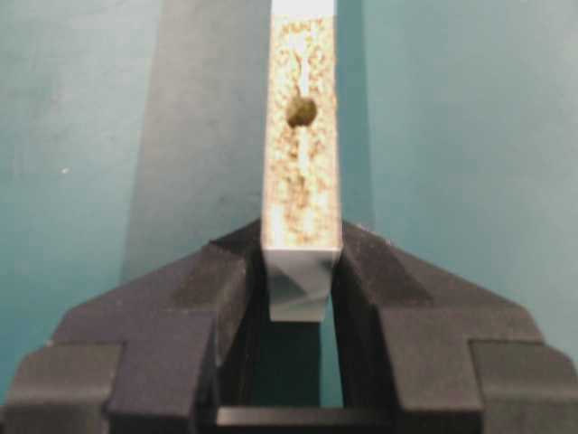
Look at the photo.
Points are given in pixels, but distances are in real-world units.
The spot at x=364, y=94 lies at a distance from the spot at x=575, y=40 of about 4.2 inches.
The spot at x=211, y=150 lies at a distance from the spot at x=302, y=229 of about 3.5 inches.
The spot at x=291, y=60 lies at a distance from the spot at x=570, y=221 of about 5.3 inches.
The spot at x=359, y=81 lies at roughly 9.8 inches from the camera.
